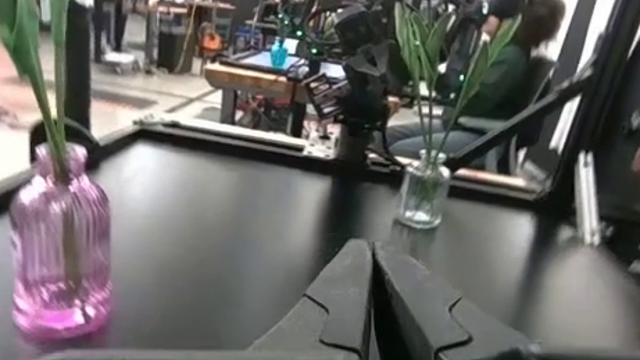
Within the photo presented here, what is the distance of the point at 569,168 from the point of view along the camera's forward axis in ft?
2.384

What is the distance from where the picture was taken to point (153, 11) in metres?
5.473

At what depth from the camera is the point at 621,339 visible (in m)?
0.419

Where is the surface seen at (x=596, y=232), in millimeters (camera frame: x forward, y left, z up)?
(658, -415, -79)

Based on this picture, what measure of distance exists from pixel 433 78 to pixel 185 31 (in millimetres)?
5618

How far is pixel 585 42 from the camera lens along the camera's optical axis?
3517 mm

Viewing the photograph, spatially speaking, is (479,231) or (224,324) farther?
(479,231)

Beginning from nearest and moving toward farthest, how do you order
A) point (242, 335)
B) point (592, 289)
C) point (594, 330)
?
1. point (242, 335)
2. point (594, 330)
3. point (592, 289)

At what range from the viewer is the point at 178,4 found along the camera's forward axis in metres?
5.448

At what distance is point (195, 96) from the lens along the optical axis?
4.889 m

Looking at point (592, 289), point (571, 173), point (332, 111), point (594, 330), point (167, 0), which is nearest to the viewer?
point (594, 330)

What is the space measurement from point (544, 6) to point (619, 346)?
1827 mm

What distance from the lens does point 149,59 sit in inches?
223.25

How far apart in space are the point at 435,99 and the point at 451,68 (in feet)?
0.129

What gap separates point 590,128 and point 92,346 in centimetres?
73.1

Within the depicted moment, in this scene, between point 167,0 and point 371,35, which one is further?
point 167,0

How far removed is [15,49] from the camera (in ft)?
0.795

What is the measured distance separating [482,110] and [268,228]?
168.9cm

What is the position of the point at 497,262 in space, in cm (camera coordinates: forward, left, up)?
(53.4, -21.4, -9.9)

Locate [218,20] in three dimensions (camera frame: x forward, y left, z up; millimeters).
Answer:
(5498, 1225, 1935)

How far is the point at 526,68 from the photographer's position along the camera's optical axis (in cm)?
190.2

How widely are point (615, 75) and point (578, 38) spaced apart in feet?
11.557
